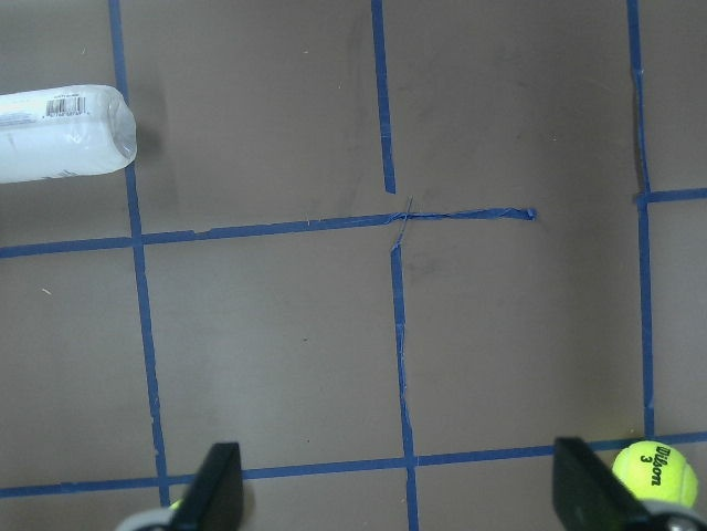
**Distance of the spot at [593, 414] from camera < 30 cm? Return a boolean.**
false

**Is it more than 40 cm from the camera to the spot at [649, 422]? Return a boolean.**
true

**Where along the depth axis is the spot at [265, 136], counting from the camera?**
Approximately 48.1 cm.

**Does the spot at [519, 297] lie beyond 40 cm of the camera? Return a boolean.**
true

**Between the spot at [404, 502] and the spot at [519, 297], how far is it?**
23.2 cm

